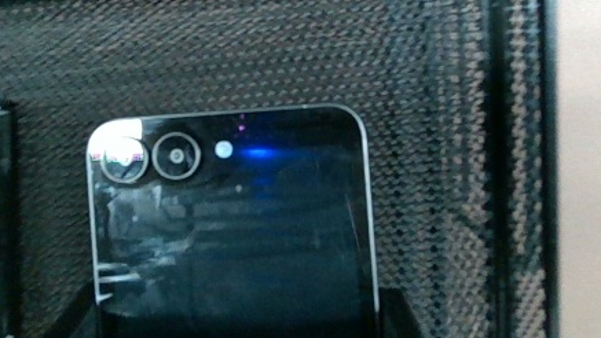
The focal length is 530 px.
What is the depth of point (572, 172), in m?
0.29
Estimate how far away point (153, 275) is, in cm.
14.0
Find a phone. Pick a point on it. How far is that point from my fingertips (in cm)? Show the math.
Where the fingertips would meet: pixel (249, 307), depth ≈ 16.4 cm
Phone: pixel (235, 290), depth ≈ 14.0 cm
Forward = object depth − fingertip depth = 14.0 − 16.4 = -2.4 cm
Right of the fingertips ≈ -0.2 cm
Down from the fingertips ≈ -1.3 cm
Distance = √(forward² + right² + down²) = √((-2.4)² + (-0.2)² + (-1.3)²) = 2.7 cm
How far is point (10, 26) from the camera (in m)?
0.26
